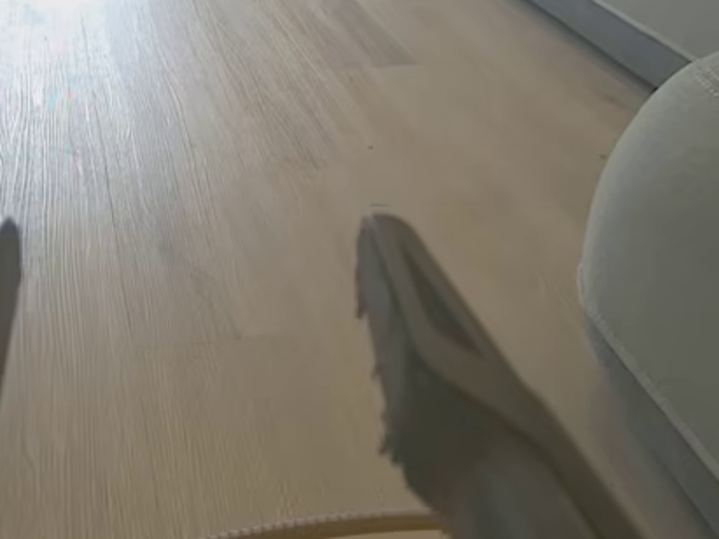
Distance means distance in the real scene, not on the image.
point-to-point distance the spot at (242, 53)–the spot at (107, 471):
0.811 m
camera depth of the spot at (168, 445):
0.727 m
camera depth of the spot at (44, 287):
0.855 m
Euclidean distance the spot at (44, 287) to the spot at (168, 445):
0.240 m
the spot at (242, 53) camera depth:
1.332 m
the spot at (471, 90) depth:
1.285 m
depth reading for the spot at (618, 384):
0.746 m
the spot at (606, 6) z distance from camera:
1.301 m
